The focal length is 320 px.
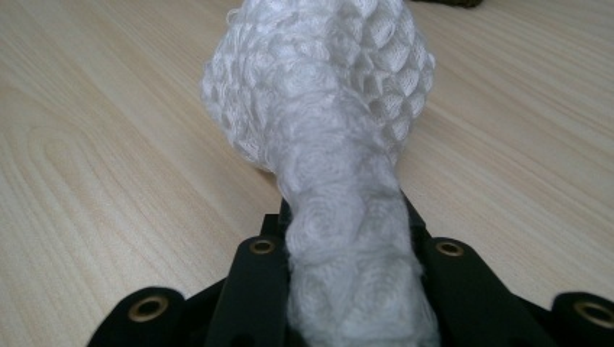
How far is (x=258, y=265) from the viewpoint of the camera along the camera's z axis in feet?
0.23

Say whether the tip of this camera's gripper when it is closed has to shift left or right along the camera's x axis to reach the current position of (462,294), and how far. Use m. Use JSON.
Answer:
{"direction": "right", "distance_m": 0.021}

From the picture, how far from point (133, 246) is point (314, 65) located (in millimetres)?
106

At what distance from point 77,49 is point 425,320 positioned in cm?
22.5

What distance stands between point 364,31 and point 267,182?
0.254ft

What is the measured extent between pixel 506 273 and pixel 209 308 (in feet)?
0.38

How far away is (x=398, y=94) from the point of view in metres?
0.10

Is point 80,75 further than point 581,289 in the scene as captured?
Yes

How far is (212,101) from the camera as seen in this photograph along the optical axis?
0.373 feet

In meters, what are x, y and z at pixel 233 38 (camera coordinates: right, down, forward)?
(-0.023, -0.043, 0.101)

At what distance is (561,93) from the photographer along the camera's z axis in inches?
6.67

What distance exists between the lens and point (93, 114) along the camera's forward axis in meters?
0.16

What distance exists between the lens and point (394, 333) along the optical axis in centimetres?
5.4

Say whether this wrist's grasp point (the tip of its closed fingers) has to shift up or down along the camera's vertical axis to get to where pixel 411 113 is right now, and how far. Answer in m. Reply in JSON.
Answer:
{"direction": "up", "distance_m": 0.027}

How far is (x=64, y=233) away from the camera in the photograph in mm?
132

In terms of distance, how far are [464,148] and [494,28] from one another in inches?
3.80

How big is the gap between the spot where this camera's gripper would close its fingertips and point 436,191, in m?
0.06

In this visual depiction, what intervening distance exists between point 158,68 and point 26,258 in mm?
110

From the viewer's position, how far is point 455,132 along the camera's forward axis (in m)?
0.16

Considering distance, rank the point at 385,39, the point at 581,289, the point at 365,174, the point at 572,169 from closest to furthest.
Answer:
the point at 365,174
the point at 385,39
the point at 581,289
the point at 572,169

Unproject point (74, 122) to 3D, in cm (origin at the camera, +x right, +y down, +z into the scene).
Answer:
(-11.8, -2.6, 15.9)

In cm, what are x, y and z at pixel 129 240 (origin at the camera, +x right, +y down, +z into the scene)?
(-7.4, 2.8, 13.1)

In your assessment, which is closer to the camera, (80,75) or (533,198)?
(533,198)

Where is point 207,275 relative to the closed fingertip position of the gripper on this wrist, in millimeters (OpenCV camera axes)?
(-48, 34, 12)

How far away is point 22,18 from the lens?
7.72 inches

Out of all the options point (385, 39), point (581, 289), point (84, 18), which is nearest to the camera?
point (385, 39)

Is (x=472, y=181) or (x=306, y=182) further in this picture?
(x=472, y=181)
